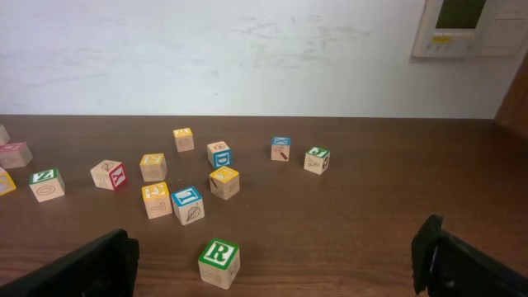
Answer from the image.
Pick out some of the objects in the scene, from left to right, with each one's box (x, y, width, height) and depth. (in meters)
1. wooden alphabet block: [30, 168, 35, 34]; 0.356 m
2. wooden alphabet block: [90, 160, 37, 30]; 0.375 m
3. wooden alphabet block: [140, 153, 27, 29]; 0.394 m
4. wooden alphabet block: [142, 182, 30, 37]; 0.329 m
5. wooden alphabet block: [172, 186, 33, 39]; 0.317 m
6. wooden alphabet block: [173, 128, 21, 24]; 0.471 m
7. wooden alphabet block: [199, 238, 42, 52]; 0.248 m
8. wooden alphabet block: [207, 141, 26, 28]; 0.426 m
9. wooden alphabet block: [210, 167, 30, 33]; 0.353 m
10. wooden alphabet block: [271, 137, 19, 24]; 0.448 m
11. wooden alphabet block: [304, 147, 26, 28]; 0.420 m
12. white wall thermostat: [412, 0, 116, 58]; 0.525 m

